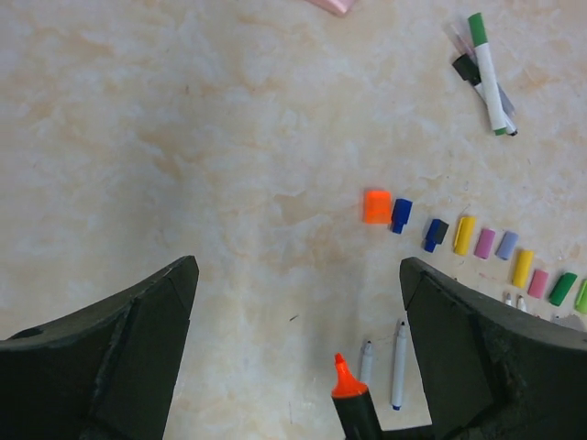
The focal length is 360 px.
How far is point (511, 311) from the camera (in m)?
0.088
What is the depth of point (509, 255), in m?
0.381
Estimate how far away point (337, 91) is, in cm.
33.4
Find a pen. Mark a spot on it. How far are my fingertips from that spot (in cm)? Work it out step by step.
Where the fingertips would meet: at (300, 266), depth ~ 14.9 cm
Pen: at (400, 343), depth ~ 34.9 cm
Forward = object depth - fingertip depth = 34.9 - 14.9 = 20.0 cm
Right of the fingertips ~ 9.9 cm
Down from the fingertips ~ 10.1 cm
Distance = sqrt(forward**2 + right**2 + down**2) = sqrt(20.0**2 + 9.9**2 + 10.1**2) = 24.5 cm
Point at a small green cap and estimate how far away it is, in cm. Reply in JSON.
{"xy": [475, 20], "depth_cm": 35.3}
